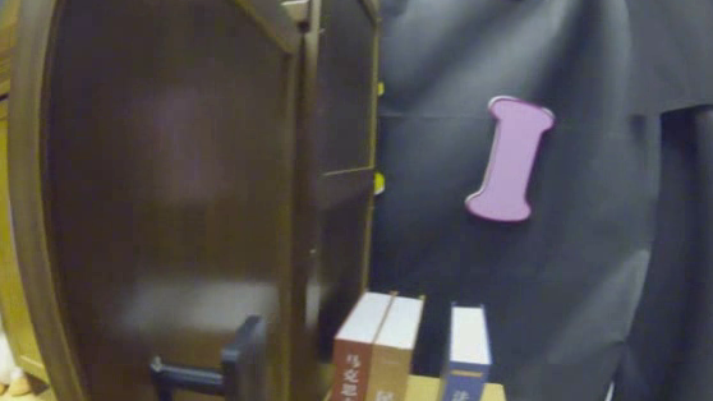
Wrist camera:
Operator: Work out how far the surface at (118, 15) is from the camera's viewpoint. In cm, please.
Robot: 11.3
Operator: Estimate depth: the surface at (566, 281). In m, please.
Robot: 0.819
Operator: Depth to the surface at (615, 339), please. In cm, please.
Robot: 78.1
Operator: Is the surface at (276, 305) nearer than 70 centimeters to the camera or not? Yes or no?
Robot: Yes.
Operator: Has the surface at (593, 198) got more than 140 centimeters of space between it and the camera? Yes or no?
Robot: No.
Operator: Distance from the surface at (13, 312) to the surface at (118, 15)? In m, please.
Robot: 0.648
